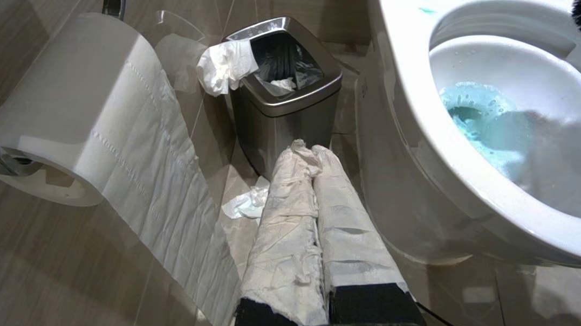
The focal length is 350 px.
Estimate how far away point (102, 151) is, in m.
0.210
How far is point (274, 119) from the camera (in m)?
0.656
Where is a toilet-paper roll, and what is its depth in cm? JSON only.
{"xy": [88, 117], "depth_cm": 20.4}
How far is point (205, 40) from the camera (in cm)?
62.3
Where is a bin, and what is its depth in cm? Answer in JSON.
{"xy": [280, 116], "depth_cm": 64.6}
